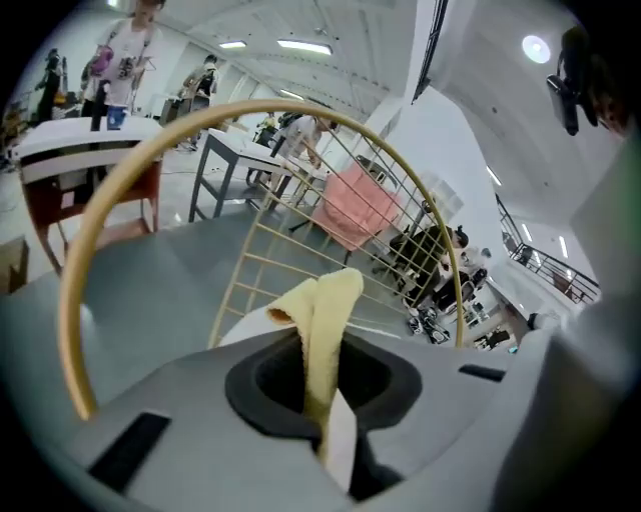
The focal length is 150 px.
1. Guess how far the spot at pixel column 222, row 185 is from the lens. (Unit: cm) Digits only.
80.2
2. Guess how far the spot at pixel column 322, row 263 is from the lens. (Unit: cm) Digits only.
128.7
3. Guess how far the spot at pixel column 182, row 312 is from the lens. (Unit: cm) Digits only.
44.0
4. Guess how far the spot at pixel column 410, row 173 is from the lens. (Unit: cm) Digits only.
24.7
